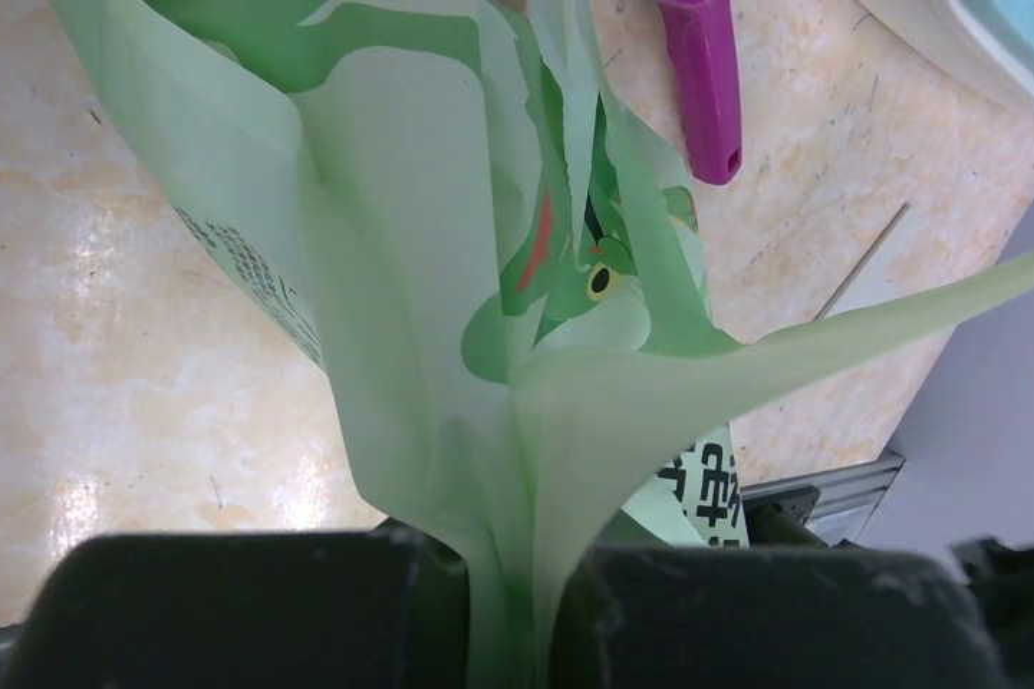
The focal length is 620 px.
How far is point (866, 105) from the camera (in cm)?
40.4
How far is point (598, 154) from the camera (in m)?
0.197
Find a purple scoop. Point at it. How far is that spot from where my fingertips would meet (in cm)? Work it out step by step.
Where the fingertips would meet: pixel (514, 425), depth ≈ 14.9 cm
Purple scoop: pixel (700, 43), depth ≈ 26.4 cm
Ahead = object depth − fingertip depth = 26.4 − 14.9 = 11.5 cm
Right of the fingertips ≈ 8.0 cm
Down from the fingertips ≈ -14.8 cm
Straight-line distance = √(ahead² + right² + down²) = √(11.5² + 8.0² + (-14.8)²) = 20.4 cm
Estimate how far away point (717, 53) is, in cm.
26.9
